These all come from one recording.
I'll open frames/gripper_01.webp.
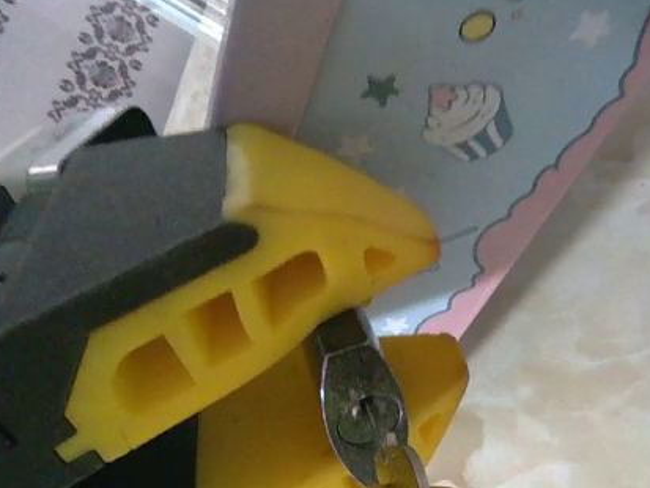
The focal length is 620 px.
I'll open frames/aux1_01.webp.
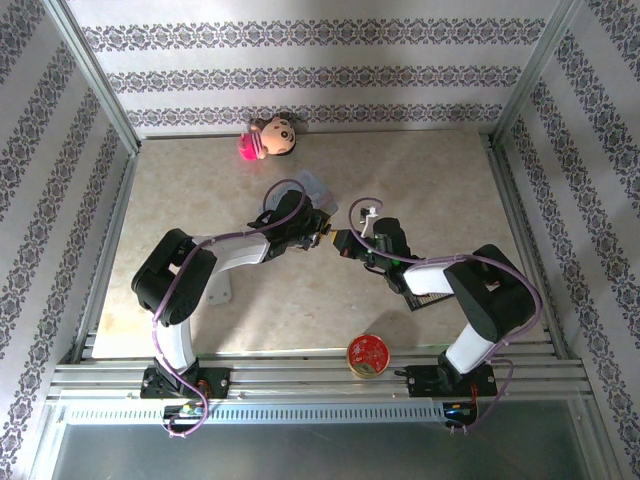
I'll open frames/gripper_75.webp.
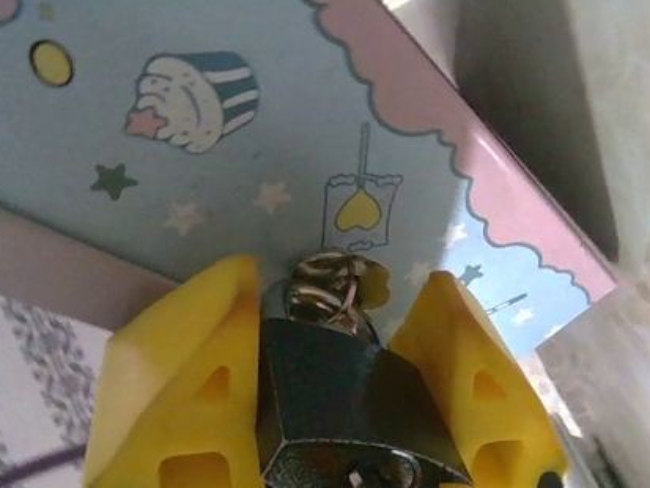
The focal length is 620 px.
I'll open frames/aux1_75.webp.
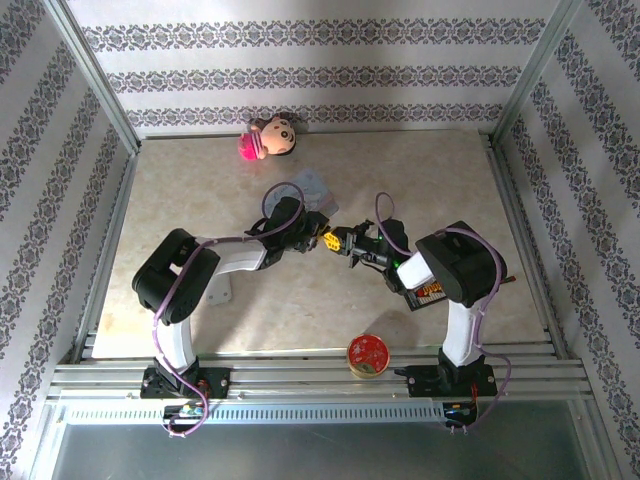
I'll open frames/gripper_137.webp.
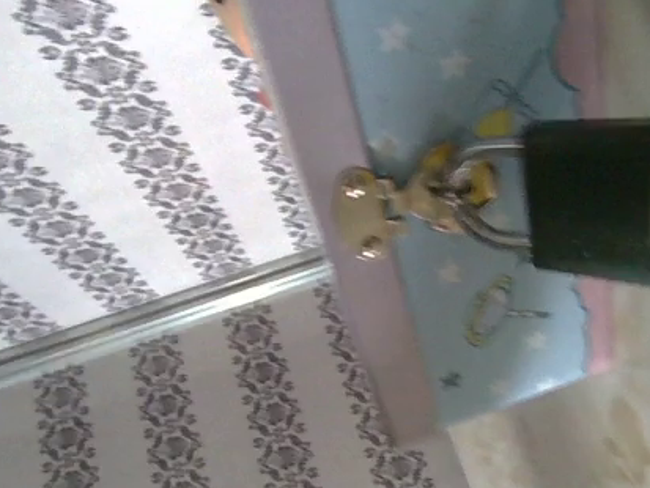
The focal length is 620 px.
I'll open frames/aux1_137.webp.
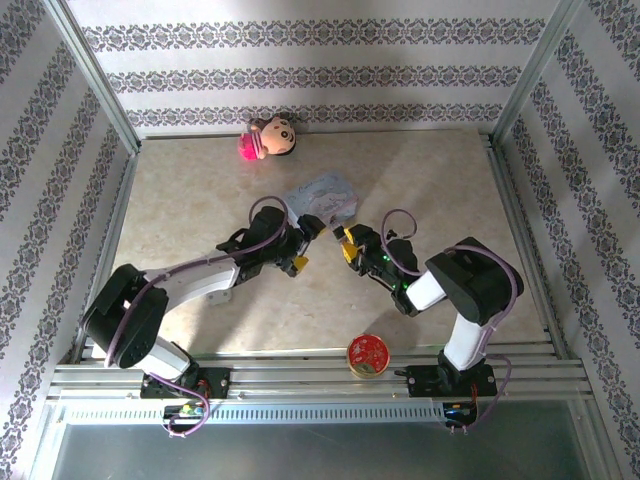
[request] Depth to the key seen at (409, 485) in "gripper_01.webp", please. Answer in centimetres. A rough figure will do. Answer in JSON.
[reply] {"result_cm": 8}
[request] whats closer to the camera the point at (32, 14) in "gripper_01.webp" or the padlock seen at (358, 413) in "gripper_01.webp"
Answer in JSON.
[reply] {"result": "padlock seen at (358, 413) in \"gripper_01.webp\""}
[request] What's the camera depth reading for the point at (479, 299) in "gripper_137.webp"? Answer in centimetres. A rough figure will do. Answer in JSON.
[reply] {"result_cm": 17}
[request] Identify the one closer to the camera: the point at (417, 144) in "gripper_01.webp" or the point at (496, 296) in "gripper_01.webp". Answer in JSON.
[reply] {"result": "point at (417, 144) in \"gripper_01.webp\""}
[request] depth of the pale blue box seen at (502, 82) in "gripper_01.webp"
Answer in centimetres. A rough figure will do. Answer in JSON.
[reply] {"result_cm": 12}
